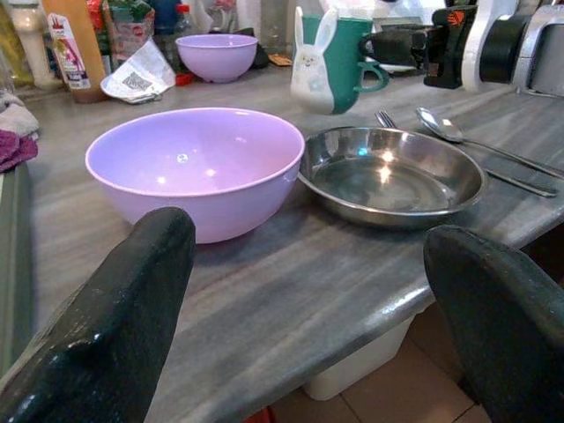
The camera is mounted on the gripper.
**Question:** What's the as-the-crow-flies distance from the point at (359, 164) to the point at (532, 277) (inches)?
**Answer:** 11.1in

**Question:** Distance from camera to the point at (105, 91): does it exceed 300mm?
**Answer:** yes

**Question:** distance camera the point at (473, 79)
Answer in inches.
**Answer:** 10.7in

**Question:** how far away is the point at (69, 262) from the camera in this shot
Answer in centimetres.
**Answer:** 24.0cm

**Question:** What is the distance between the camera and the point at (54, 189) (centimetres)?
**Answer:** 31.4cm

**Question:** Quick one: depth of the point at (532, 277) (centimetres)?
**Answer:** 6.9cm

